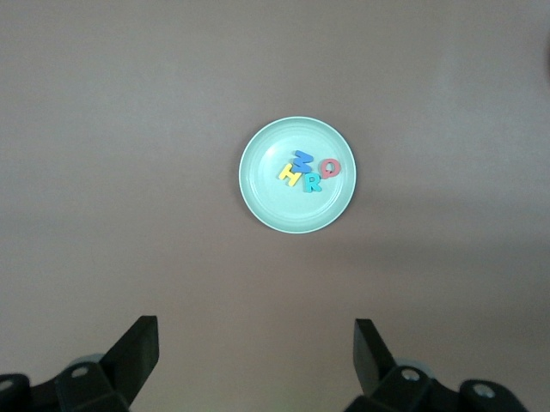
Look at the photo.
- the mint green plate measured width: 0.199 metres
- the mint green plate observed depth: 0.600 metres
